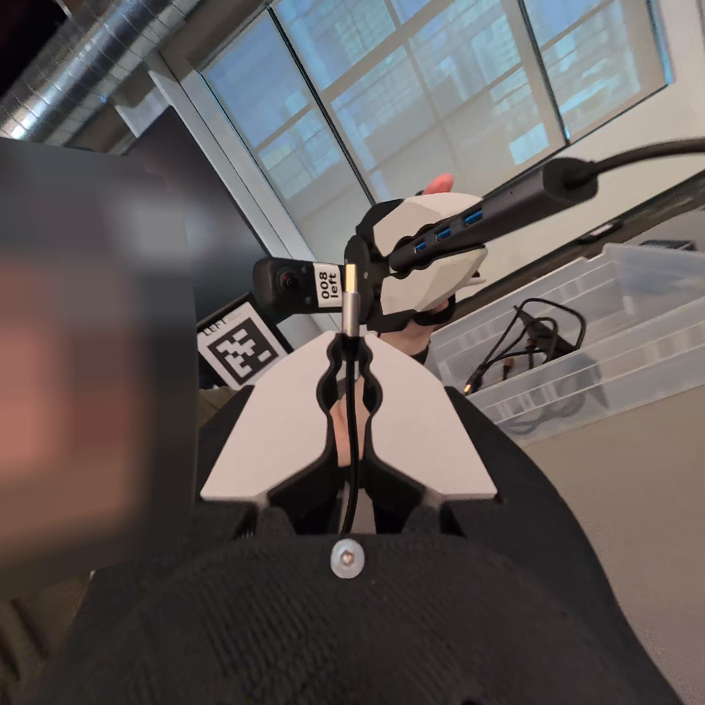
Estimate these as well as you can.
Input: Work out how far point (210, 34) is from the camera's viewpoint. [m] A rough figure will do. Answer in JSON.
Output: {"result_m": 2.23}
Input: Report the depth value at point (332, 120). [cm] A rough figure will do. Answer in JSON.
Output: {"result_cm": 246}
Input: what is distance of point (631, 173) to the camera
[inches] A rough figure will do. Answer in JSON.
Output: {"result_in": 93}
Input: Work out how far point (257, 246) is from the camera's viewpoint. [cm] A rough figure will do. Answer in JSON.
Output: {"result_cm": 136}
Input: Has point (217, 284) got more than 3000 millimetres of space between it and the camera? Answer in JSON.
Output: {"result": false}
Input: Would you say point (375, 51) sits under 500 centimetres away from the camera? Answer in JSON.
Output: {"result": true}
